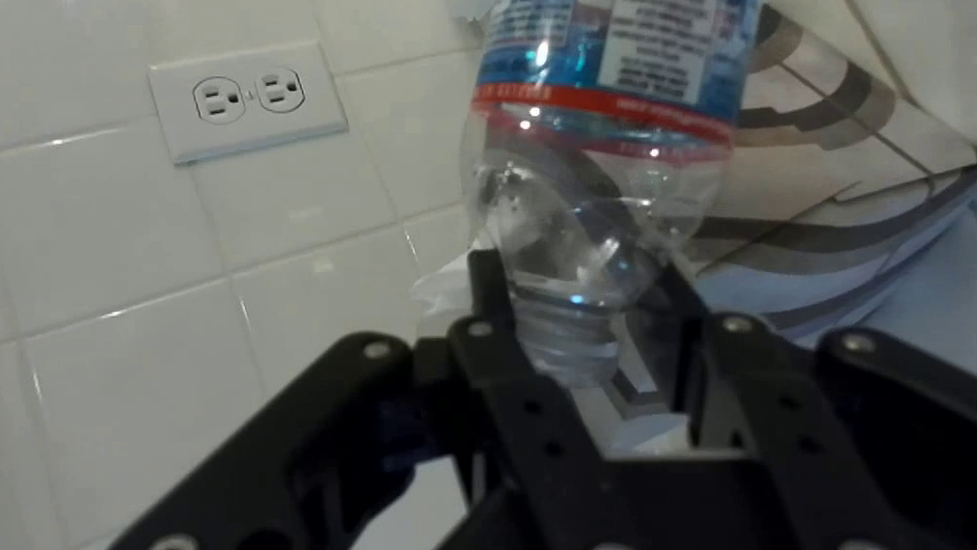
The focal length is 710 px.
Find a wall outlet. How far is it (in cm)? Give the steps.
Location: (240, 102)
Edge pixels: (159, 116), (332, 82)
Size in the image = sqrt((332 - 159)^2 + (116 - 82)^2) = 176 px
Actual size: about 10.9 cm
Distance = focal length * actual size / size in the image = 710 * 10.9 / 176 = 44.0 cm
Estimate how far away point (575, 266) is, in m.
0.15
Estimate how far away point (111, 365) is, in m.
0.37
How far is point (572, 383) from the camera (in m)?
0.15
